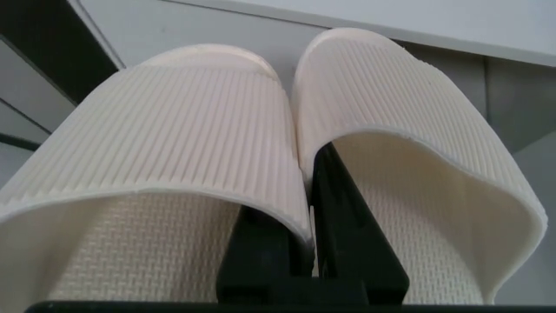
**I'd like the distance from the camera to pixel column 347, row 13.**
roughly 32.2 centimetres

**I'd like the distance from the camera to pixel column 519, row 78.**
roughly 38.9 centimetres

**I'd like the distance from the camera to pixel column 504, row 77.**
roughly 42.8 centimetres

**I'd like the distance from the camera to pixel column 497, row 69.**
roughly 45.2 centimetres

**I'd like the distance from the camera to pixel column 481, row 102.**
roughly 47.4 centimetres

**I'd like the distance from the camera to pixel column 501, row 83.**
roughly 43.1 centimetres

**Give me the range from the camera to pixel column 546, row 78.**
roughly 33.7 centimetres

